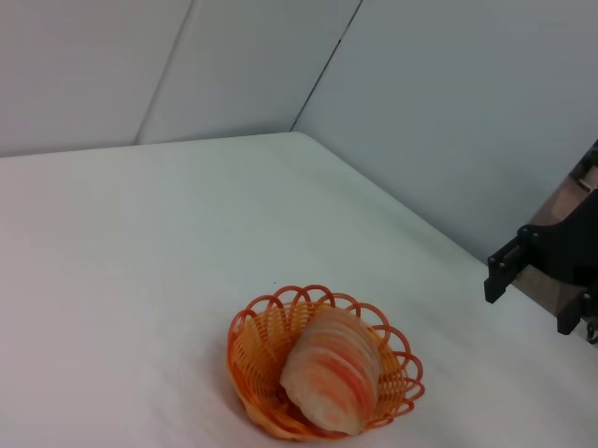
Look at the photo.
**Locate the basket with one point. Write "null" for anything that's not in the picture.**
(254, 351)

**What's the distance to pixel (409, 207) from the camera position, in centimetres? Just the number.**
93.3

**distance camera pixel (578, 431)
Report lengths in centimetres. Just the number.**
57.9

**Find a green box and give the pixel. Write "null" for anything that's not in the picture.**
null

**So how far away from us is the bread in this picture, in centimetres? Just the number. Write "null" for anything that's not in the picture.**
36.9

